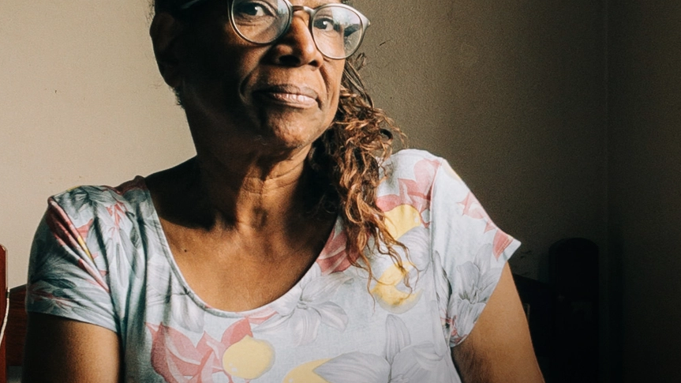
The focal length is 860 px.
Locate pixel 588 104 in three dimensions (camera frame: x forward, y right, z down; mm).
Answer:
(2195, 637, -221)

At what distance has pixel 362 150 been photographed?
1.04 metres

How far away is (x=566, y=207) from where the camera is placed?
2.17 m

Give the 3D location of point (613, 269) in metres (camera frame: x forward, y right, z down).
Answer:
(2.15, 0.70, 0.20)

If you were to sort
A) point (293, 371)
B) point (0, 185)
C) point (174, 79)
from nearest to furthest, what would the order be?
point (293, 371)
point (174, 79)
point (0, 185)

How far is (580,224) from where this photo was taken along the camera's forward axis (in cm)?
218

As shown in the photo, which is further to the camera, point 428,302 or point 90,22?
point 90,22

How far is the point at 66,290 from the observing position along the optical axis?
2.93ft

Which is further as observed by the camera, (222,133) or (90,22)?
(90,22)

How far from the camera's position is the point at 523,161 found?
2159 mm

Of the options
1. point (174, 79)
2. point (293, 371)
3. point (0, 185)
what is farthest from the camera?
point (0, 185)

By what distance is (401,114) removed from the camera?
2.13 meters

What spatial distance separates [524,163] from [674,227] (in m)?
0.42

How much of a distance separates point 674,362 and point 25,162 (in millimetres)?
1535

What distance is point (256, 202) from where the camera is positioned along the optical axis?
1.03 metres

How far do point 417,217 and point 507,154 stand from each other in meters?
1.21

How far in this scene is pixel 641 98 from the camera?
6.72 feet

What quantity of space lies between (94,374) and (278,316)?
7.6 inches

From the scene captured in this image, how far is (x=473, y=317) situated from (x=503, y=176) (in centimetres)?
120

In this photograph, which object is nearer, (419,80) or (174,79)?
(174,79)

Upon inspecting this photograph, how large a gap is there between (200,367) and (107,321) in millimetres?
106

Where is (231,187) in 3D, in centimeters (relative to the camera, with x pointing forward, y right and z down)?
(102, -13, 0)

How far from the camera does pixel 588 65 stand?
2.20 meters
